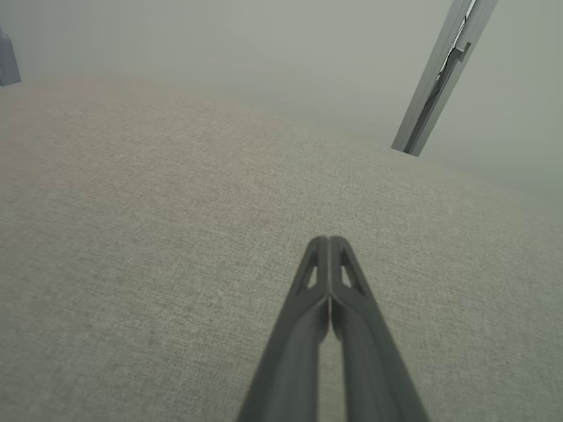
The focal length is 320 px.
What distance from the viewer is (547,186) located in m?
0.65

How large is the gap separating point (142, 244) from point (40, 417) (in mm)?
95

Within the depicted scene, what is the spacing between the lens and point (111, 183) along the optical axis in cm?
24.8

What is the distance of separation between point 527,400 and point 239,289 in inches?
7.07

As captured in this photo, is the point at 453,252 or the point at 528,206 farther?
the point at 528,206

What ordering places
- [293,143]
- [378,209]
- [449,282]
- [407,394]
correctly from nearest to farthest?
[407,394] < [449,282] < [378,209] < [293,143]

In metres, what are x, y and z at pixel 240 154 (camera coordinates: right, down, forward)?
(-0.037, -0.052, 0.309)

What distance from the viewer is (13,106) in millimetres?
325

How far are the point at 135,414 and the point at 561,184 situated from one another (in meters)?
0.87

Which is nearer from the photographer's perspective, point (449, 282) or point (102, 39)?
point (449, 282)

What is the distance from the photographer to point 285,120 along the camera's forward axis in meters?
0.42

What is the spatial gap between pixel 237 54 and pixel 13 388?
69.3 centimetres

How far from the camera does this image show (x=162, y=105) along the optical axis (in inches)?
14.77

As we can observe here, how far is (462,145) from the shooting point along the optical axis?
0.67 metres

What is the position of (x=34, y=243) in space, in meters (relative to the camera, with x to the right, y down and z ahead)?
(-0.138, 0.019, 0.199)

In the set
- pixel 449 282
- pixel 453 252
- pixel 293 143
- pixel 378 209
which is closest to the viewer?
pixel 449 282

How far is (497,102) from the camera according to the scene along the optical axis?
0.60m

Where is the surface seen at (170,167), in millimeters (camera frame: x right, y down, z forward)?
(-87, -34, 274)

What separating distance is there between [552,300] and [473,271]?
0.227 feet

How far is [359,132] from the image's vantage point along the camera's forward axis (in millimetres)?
713

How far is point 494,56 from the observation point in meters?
0.56

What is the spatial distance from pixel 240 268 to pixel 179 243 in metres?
0.04

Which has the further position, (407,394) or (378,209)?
(378,209)
